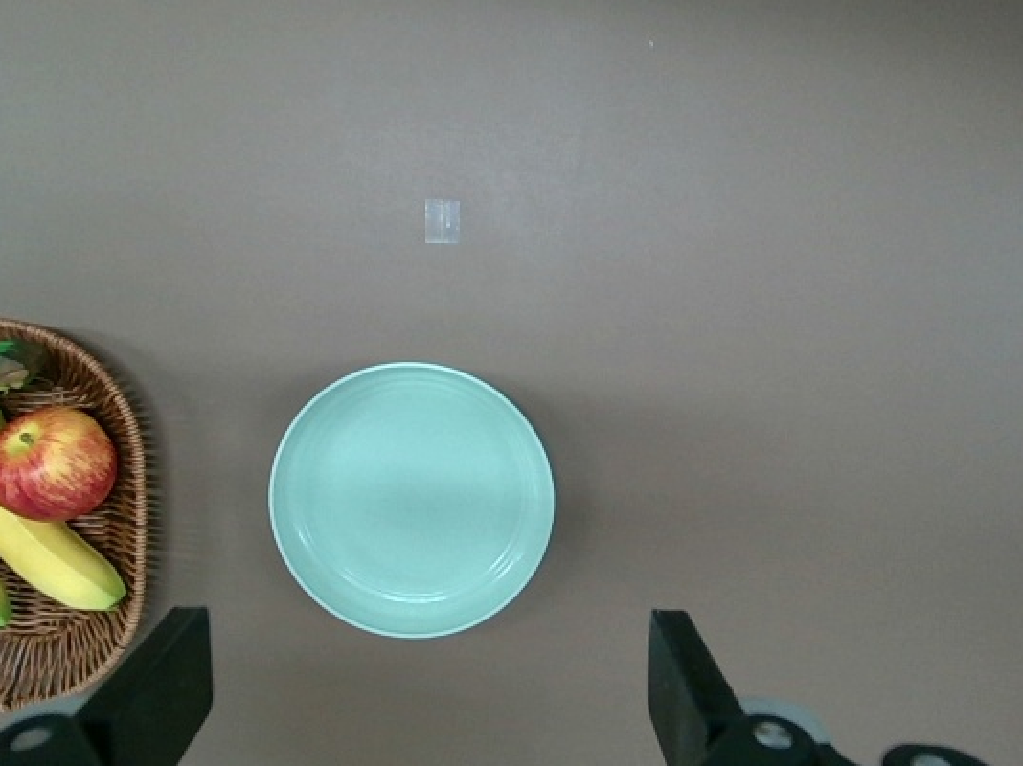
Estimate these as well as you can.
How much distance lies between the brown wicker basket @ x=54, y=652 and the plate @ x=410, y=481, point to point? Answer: Approximately 29.3 centimetres.
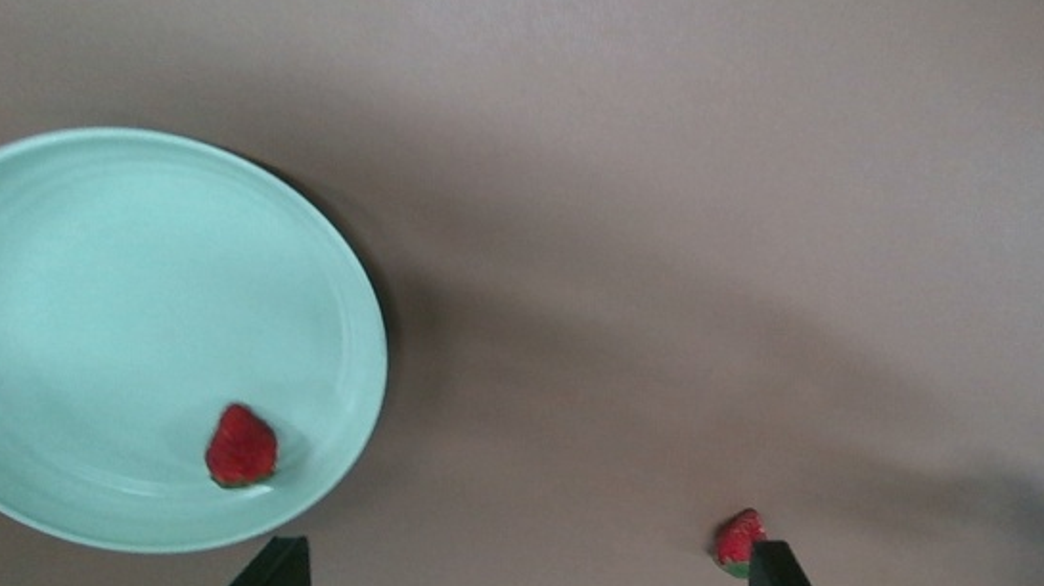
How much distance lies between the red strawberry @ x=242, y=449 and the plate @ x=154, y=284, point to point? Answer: Approximately 8.4 centimetres.
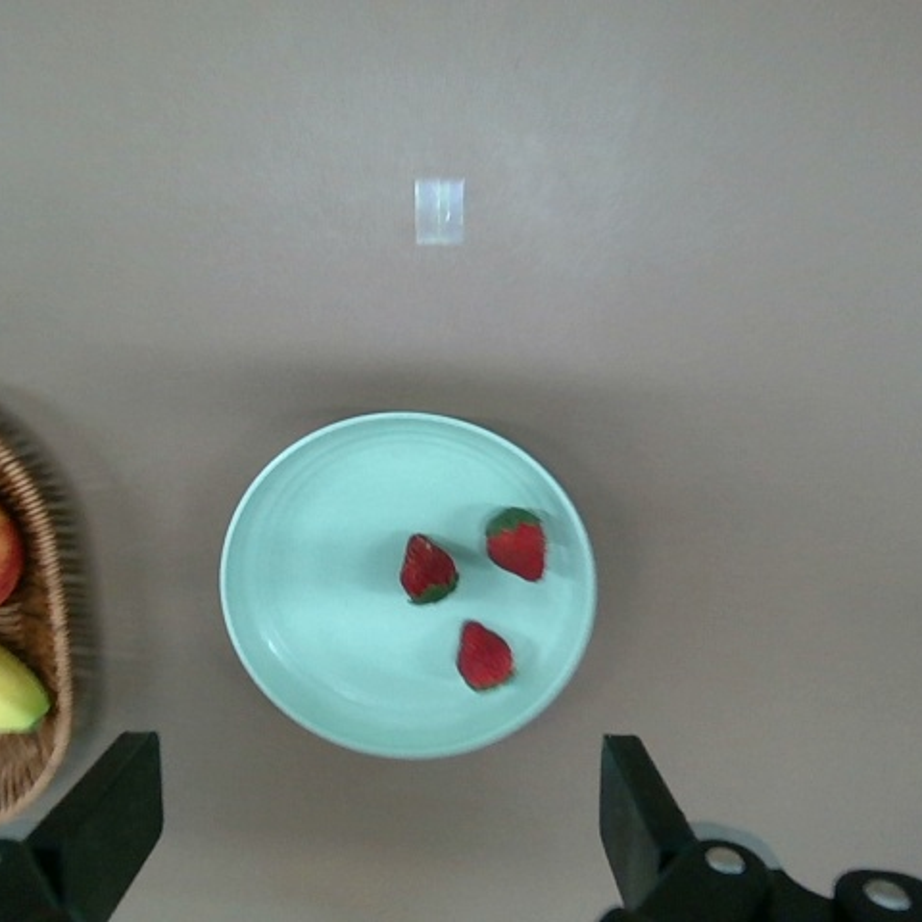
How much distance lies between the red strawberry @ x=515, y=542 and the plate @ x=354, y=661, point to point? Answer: Approximately 12.1 centimetres.
